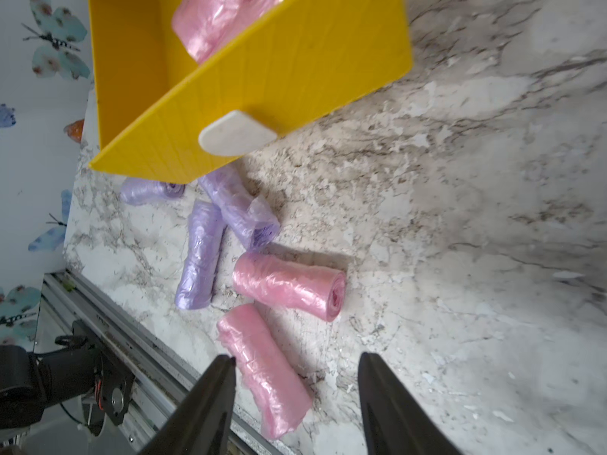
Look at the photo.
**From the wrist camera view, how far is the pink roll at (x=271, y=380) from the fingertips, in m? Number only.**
0.13

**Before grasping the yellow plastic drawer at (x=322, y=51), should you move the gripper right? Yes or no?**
yes

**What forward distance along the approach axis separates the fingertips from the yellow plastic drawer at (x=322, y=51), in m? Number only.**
0.06

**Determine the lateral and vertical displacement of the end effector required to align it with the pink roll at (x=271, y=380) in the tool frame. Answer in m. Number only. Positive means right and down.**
-0.02, 0.11

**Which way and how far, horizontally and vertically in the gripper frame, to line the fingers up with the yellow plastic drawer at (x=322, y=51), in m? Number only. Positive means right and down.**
0.01, -0.10

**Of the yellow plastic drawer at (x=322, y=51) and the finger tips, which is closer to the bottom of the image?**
the finger tips

